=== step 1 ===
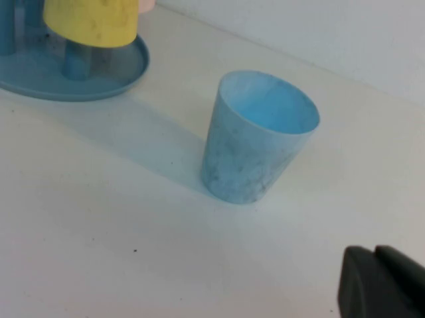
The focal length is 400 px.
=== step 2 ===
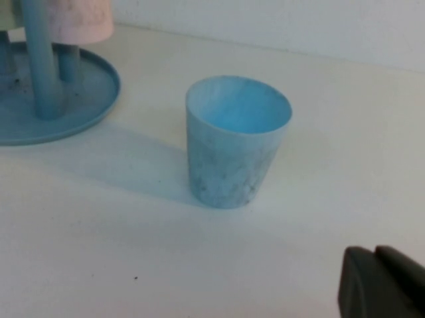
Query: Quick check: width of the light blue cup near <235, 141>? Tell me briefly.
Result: 0.069 m
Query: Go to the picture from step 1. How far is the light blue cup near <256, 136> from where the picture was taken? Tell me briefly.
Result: Somewhere near 0.275 m.
